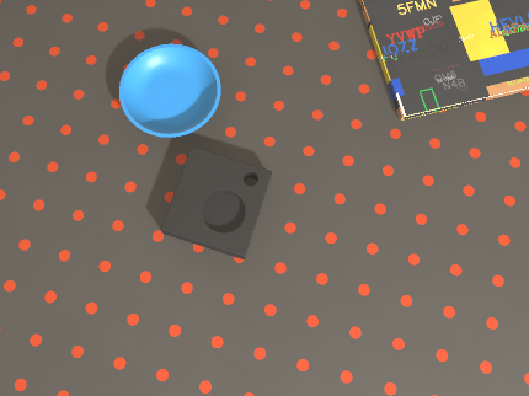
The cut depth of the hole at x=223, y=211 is 0.2 inches.
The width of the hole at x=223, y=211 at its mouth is 1.3 inches.
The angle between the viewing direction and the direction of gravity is 15 degrees.
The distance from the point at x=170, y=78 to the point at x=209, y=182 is 4.0 inches.
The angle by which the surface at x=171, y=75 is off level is 1 degree.
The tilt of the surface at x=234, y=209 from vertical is 90 degrees.
